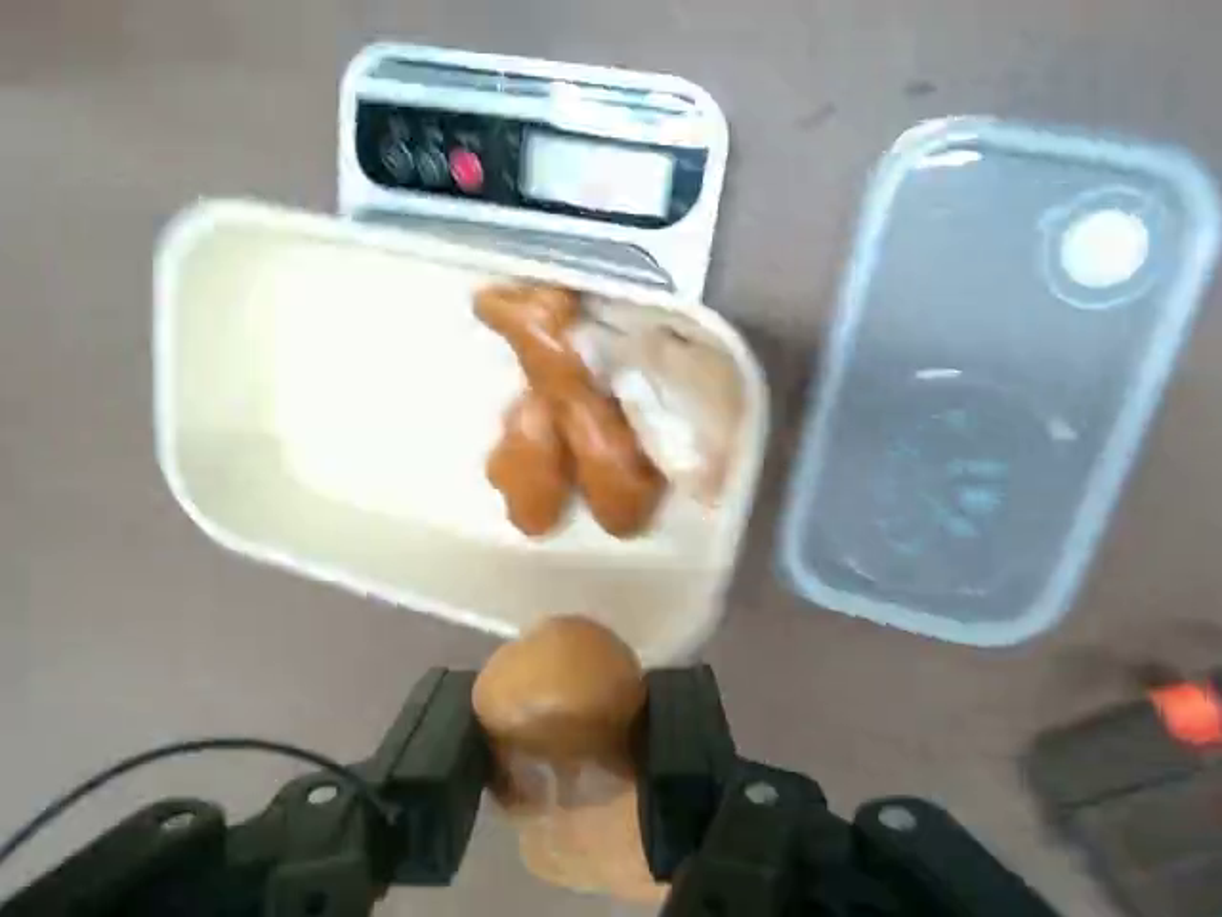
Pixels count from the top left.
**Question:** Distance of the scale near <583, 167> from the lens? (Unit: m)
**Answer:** The z-distance from the camera to the scale near <583, 167> is 0.27 m.

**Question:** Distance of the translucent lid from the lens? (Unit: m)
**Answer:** The z-distance from the camera to the translucent lid is 0.26 m.

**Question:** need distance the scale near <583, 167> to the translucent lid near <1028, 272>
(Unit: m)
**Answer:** The 3D distance between the scale near <583, 167> and the translucent lid near <1028, 272> comes to 0.16 m.

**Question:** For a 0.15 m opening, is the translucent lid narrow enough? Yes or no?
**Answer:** Yes.

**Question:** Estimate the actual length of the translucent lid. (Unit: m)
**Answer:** The longest measurement of the translucent lid is around 0.19 m.

